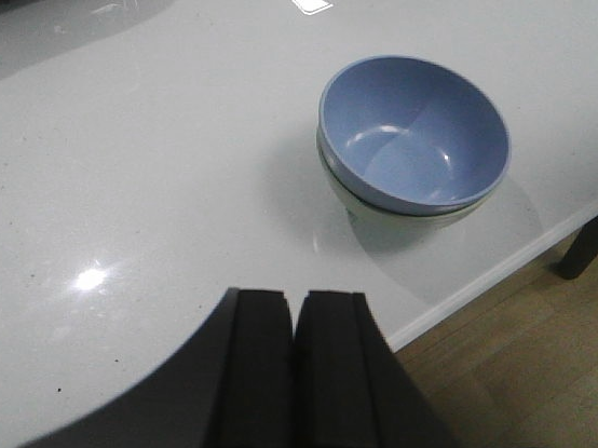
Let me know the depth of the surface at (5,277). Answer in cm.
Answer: approx. 38.1 centimeters
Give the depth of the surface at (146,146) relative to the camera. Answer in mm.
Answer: approx. 441 millimeters
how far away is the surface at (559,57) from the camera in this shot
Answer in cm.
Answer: approx. 49.0 centimeters
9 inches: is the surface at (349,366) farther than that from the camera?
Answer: nope
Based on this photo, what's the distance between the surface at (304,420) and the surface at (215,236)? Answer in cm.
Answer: approx. 32.2 centimeters
